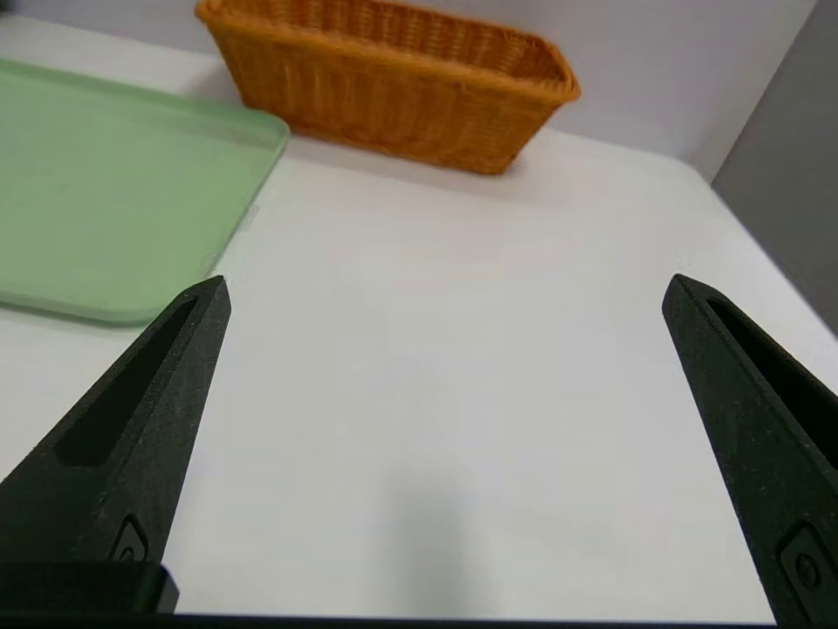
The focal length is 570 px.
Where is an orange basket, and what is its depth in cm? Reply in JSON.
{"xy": [388, 77], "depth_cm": 40.7}
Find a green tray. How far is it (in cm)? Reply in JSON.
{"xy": [44, 189], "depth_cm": 33.7}
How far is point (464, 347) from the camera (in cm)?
29.9
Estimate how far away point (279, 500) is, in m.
0.211
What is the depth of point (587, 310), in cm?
34.8
